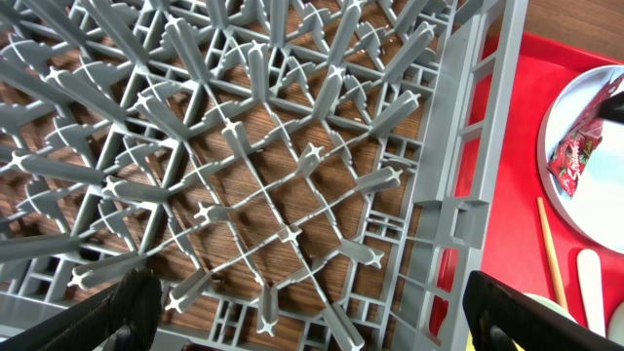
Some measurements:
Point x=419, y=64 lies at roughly 12 in from the camera.
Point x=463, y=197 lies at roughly 8 in from the camera.
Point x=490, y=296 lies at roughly 3 in from the camera.
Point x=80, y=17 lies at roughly 10 in from the camera.
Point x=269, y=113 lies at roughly 11 in from the camera.
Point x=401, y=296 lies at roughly 11 in from the camera.
